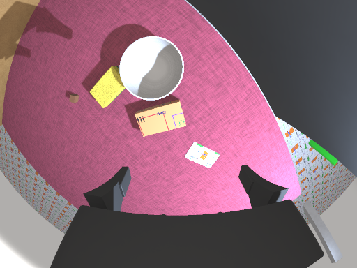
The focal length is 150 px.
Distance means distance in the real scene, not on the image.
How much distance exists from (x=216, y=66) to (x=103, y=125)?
1.056ft

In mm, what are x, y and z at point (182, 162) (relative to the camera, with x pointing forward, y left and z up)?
(402, -13, -79)

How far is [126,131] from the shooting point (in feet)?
1.196

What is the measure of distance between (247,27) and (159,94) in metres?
0.596

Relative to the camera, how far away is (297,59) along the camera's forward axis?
372 mm

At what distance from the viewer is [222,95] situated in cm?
32.4

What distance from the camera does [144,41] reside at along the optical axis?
0.789 ft

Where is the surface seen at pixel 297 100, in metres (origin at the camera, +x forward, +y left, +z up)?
(0.566, -0.626, 0.173)

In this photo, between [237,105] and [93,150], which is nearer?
[237,105]

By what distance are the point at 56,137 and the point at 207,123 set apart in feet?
1.615

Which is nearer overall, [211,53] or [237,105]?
[211,53]

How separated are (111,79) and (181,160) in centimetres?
27.6

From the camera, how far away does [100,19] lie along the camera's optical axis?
0.240 metres

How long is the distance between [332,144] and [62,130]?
1138mm

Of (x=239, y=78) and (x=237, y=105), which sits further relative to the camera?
(x=237, y=105)

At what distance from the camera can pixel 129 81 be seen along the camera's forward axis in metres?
0.280

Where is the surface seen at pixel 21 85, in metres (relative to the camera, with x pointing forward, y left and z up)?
(0.290, 0.591, 0.182)

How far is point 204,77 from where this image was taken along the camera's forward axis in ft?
1.008

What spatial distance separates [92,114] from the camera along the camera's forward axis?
0.345 metres

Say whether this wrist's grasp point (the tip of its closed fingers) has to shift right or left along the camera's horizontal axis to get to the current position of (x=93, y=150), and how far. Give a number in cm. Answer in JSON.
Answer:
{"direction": "left", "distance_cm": 26.8}

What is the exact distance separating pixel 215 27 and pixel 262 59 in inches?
16.30

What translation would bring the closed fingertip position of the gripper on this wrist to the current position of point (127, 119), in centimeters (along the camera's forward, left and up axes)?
(21.7, 13.7, 7.6)

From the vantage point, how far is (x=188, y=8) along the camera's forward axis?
0.239 meters

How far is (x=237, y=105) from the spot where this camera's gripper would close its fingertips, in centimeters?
26.6
